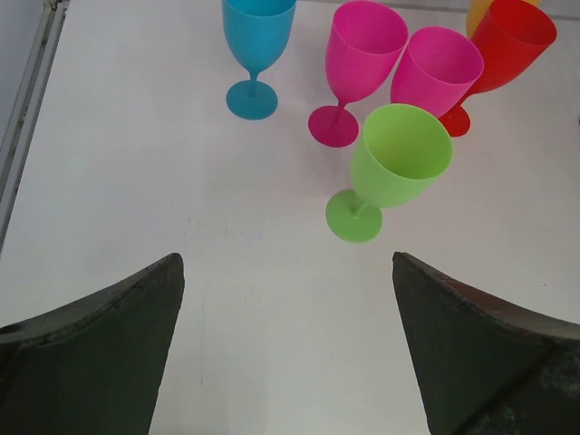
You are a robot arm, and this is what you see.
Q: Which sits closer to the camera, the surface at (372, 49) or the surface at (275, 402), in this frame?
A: the surface at (275, 402)
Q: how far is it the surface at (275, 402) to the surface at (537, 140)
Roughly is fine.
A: approx. 55 cm
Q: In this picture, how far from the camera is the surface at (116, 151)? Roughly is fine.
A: approx. 46 cm
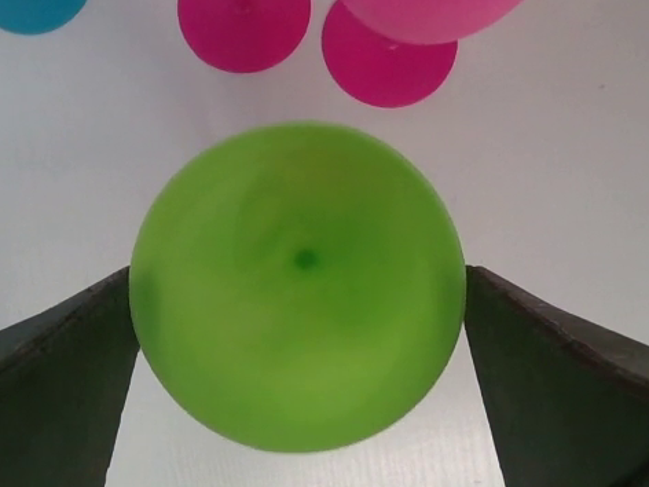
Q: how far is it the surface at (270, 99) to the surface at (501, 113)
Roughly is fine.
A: approx. 13 cm
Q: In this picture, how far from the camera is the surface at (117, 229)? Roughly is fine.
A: approx. 30 cm
